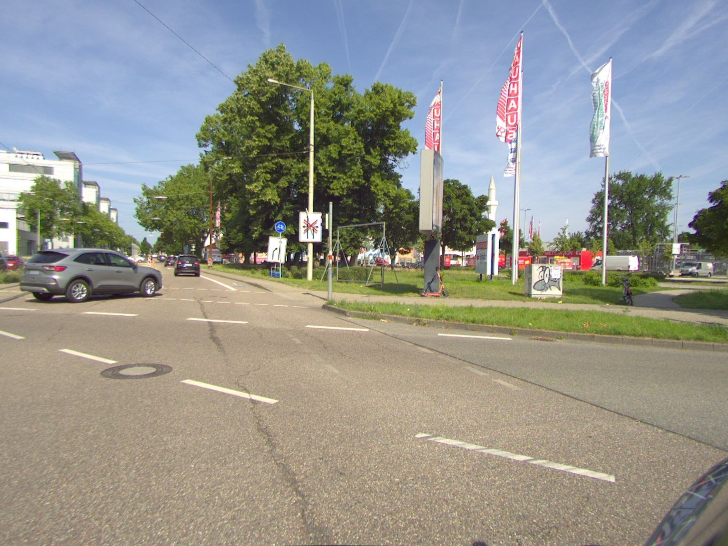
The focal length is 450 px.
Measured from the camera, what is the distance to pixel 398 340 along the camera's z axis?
867 centimetres

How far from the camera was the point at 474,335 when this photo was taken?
31.4 ft

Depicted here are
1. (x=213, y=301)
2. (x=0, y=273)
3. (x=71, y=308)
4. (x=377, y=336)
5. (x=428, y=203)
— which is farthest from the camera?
(x=0, y=273)

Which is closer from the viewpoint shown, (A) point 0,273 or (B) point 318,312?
(B) point 318,312

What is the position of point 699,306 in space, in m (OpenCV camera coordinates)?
(11.44, 1.10, 16.16)

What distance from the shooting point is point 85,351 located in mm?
6705

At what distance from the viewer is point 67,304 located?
12729mm

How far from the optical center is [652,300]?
58.2ft

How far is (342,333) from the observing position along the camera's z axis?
9.38 m

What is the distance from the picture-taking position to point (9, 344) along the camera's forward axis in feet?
22.9

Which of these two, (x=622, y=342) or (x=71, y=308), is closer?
(x=622, y=342)

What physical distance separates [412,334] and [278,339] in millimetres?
2842

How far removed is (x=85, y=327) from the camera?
8.89 metres

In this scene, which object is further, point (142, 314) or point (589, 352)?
point (142, 314)

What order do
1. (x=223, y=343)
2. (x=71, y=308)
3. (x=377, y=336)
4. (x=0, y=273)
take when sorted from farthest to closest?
(x=0, y=273)
(x=71, y=308)
(x=377, y=336)
(x=223, y=343)

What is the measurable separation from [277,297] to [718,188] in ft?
82.2

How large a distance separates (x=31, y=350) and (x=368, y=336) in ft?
18.6

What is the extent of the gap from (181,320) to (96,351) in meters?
3.48

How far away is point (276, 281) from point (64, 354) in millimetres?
18011

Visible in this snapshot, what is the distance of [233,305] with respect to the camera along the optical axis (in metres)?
13.7

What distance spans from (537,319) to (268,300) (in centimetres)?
922

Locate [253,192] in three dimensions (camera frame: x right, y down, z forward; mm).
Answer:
(-10604, -7450, 42696)

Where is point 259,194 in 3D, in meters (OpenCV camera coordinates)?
(-9.86, -7.16, 41.94)
